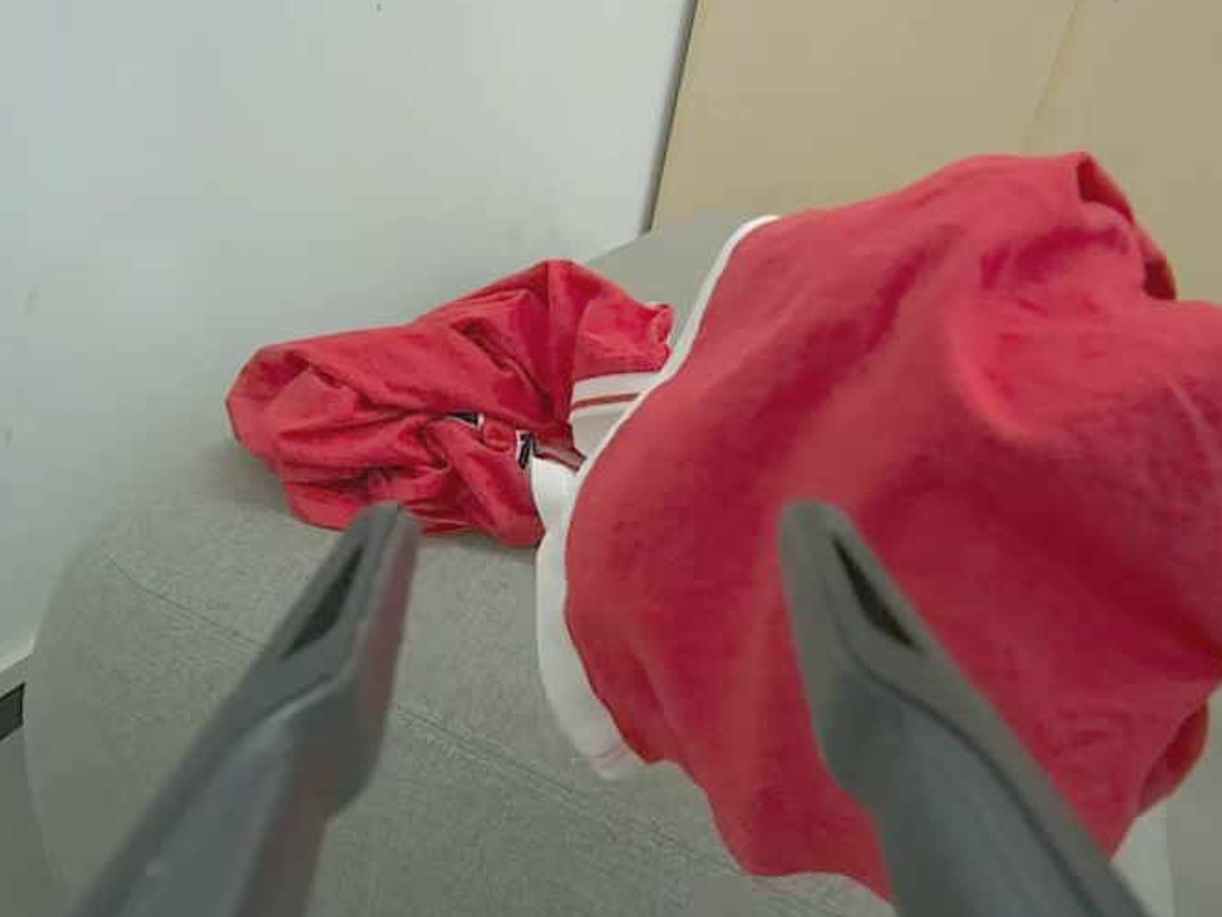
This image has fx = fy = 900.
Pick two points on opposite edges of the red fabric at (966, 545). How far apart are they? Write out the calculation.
Physical span ≈ 12.2 cm
Edge pixels: (686, 359), (1204, 704)
Span in pixels = sqrt((1204 - 686)^2 + (704 - 359)^2) = 622 px
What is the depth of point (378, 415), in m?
0.45
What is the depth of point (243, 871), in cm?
6.4
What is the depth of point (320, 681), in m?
0.08
